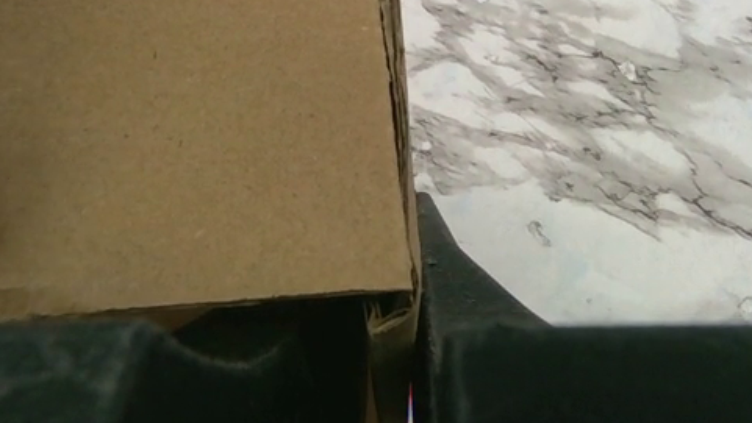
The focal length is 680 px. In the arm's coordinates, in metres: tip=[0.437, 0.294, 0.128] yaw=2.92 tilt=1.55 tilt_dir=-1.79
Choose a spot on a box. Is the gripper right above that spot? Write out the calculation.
Box: at (144, 58)
Going straight down, the gripper lands at: (390, 207)
Offset right in the image ≈ -0.031 m
Offset up in the image ≈ -0.025 m (measured in the arm's xy plane; from this camera angle, the point appears above the landing spot)
Image right, in the arm's axes = (cos(yaw), sin(yaw)) = (cos(2.92), sin(2.92)) = (-0.976, 0.220)
Image up, in the arm's axes = (-sin(yaw), cos(yaw)) = (-0.220, -0.976)
Move = offset right × image right + offset up × image up = -0.031 × (-0.976, 0.220) + (-0.025) × (-0.220, -0.976) = (0.036, 0.018) m
Target = tip + move = (0.437, 0.294) + (0.036, 0.018) = (0.473, 0.312) m
Length of the move = √(0.036² + 0.018²) = 0.040 m
Lined up (within 0.02 m)? 0.040 ≥ 0.02, so no
